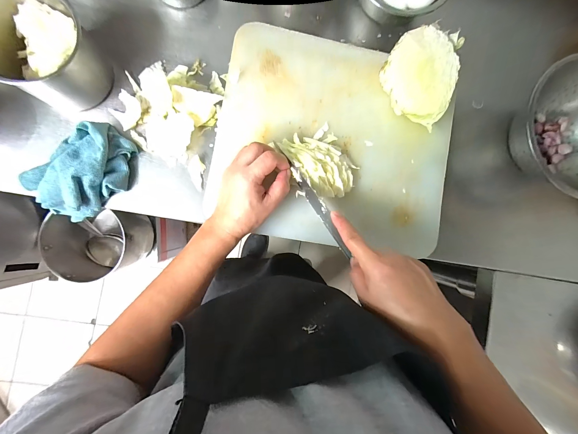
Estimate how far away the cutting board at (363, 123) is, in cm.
41.3
